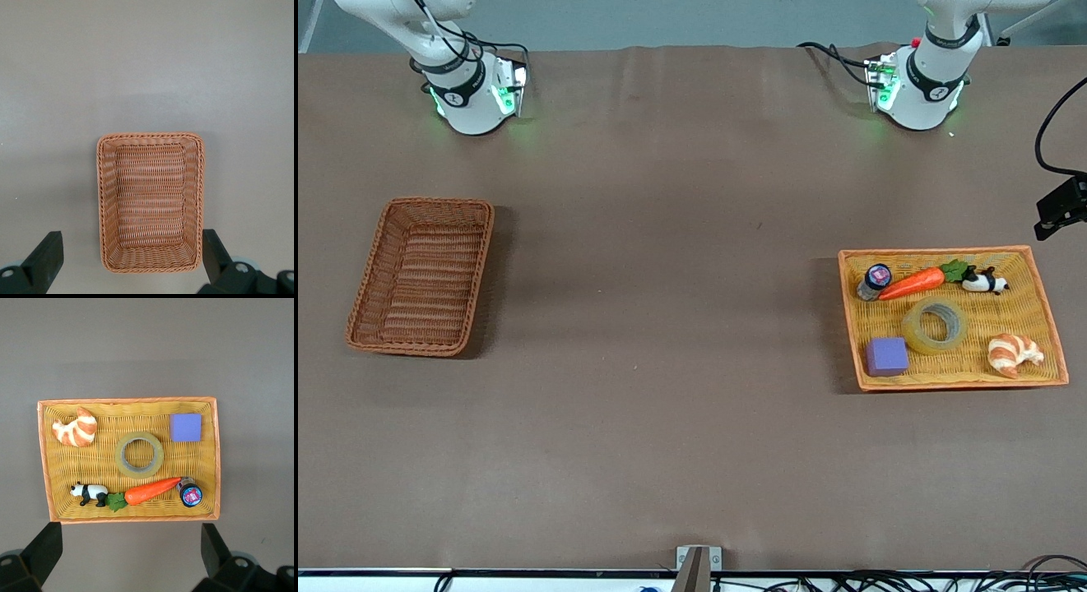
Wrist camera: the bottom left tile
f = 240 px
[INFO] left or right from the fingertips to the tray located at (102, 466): left
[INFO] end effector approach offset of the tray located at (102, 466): 0.43 m
